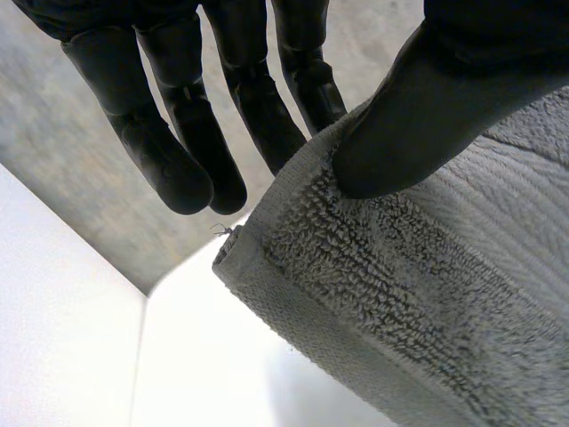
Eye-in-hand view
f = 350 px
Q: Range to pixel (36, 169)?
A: Approximately 527mm.
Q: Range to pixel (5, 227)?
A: Approximately 427mm.
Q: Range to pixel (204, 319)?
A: Approximately 453mm.
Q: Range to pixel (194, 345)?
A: Approximately 422mm.
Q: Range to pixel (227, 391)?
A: Approximately 332mm.
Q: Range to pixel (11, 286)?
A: Approximately 374mm.
